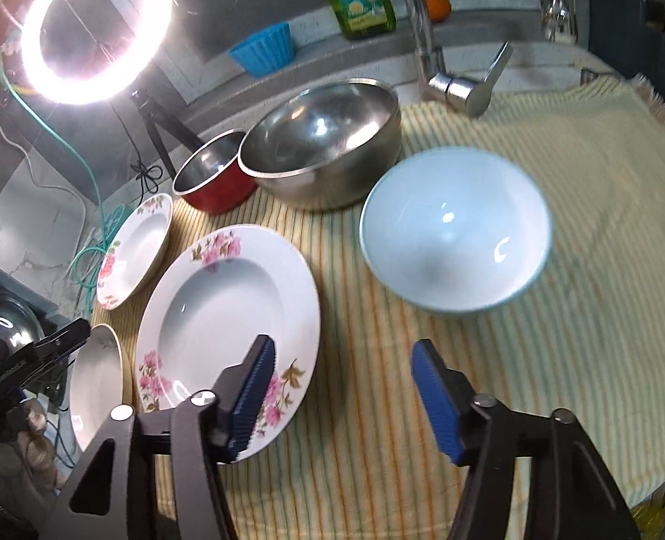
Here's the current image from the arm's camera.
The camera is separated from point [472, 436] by 6.3 cm.
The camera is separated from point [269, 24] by 39.4 cm.
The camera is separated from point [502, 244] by 15.5 cm.
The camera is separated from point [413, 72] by 37.0 cm.
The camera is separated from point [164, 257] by 31.5 cm.
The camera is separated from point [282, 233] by 26.5 cm.
